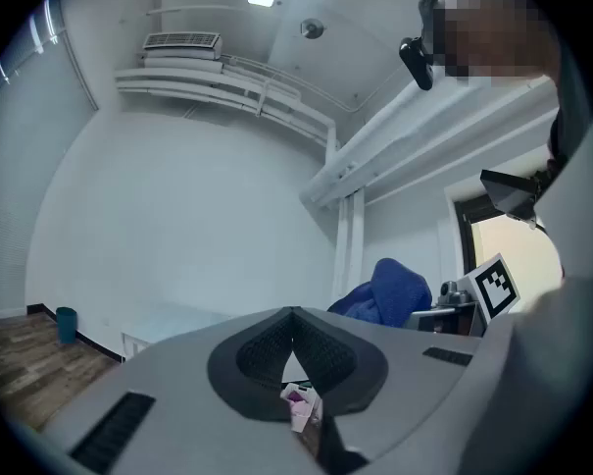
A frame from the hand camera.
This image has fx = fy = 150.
Q1. The surface at [347, 220] is how far from the camera in feet? Number only.
A1. 4.3

Q2. Report the depth value at the surface at [412, 318]. Answer in feet. Number only.
A2. 0.4

Q3. Distance of the surface at [289, 106] from camera < 8 feet?
A3. yes

